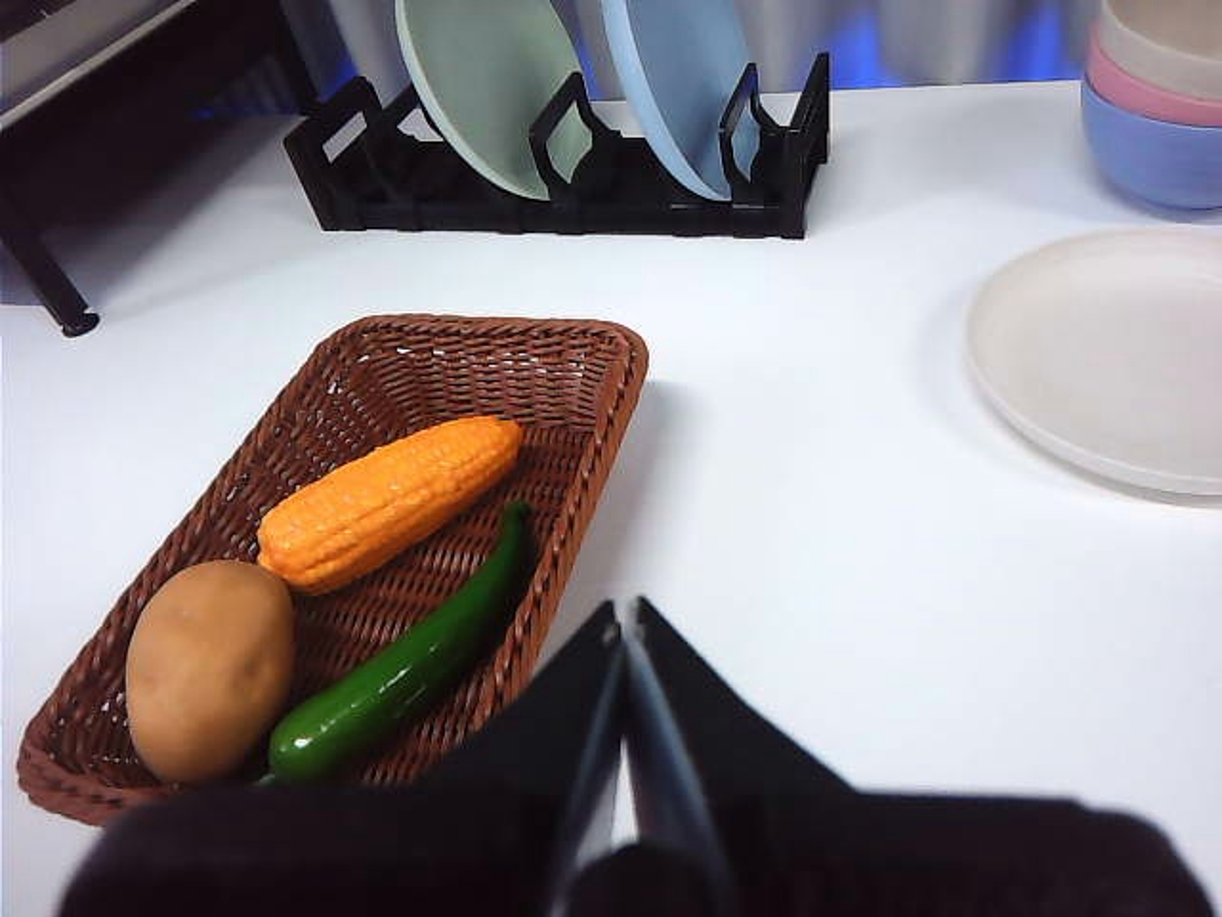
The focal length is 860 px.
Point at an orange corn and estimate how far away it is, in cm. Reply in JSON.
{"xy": [386, 499], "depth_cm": 40.2}
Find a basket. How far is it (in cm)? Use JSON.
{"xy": [573, 375], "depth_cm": 46.4}
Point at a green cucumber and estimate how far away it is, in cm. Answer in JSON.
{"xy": [405, 669], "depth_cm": 34.5}
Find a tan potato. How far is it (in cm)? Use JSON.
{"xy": [207, 665], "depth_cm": 32.9}
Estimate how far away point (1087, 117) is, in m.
0.533
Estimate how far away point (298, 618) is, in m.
0.408
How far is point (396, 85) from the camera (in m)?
0.822
